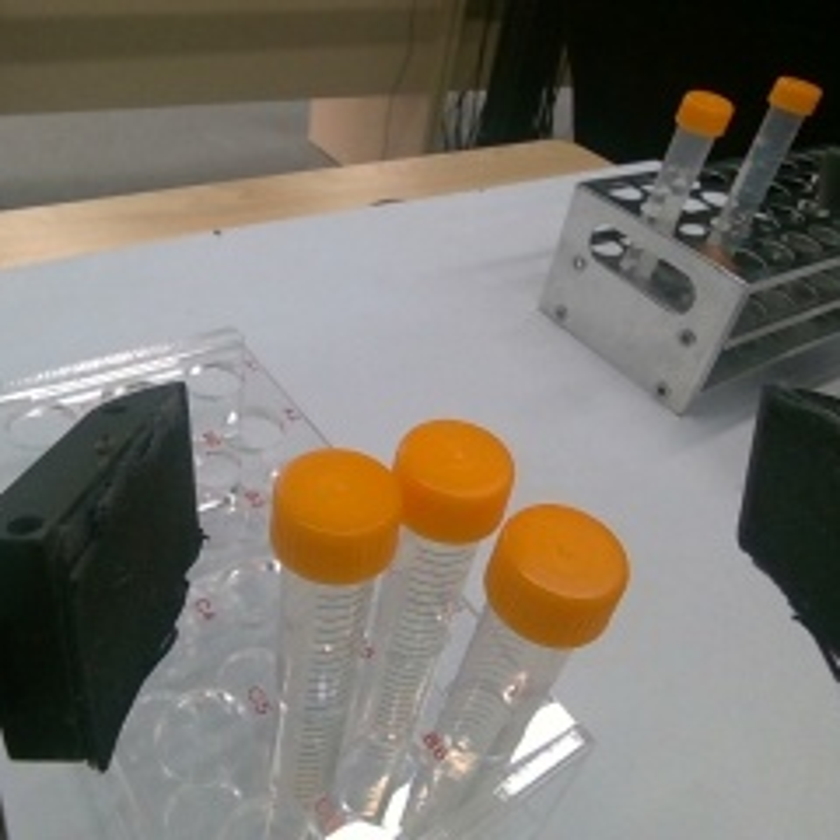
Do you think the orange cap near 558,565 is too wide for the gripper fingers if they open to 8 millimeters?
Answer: Yes
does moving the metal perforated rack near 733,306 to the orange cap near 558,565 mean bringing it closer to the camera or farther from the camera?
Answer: Closer
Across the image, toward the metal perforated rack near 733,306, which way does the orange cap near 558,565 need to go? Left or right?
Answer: Right
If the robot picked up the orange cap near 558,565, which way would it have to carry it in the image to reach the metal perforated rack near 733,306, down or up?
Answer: Up
